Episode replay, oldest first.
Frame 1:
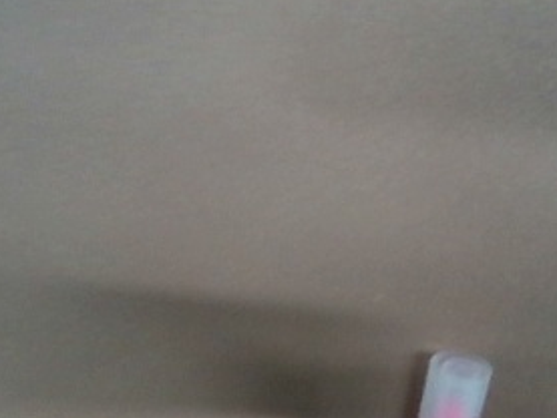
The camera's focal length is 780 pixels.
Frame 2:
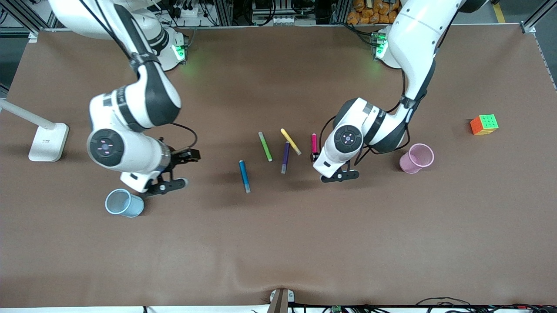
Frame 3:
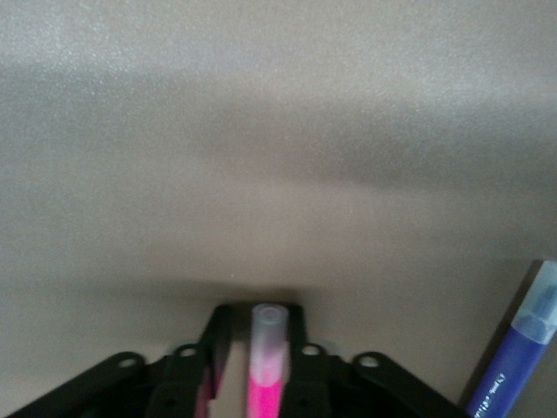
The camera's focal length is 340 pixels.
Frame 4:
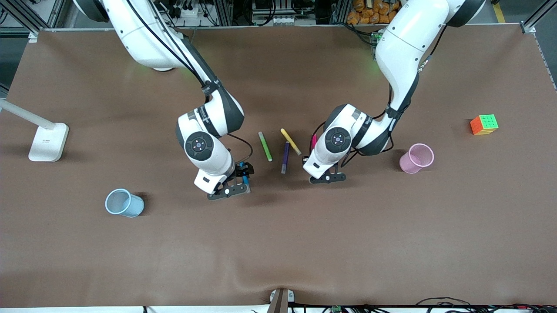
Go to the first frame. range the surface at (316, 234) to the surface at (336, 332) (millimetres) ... 26
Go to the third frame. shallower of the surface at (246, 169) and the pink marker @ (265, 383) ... surface at (246, 169)
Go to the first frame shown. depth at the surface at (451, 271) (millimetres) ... 182
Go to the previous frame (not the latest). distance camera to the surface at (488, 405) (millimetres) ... 156
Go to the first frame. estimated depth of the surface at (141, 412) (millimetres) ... 203
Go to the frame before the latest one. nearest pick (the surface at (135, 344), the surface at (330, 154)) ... surface at (330, 154)
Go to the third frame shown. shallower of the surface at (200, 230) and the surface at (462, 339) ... surface at (200, 230)
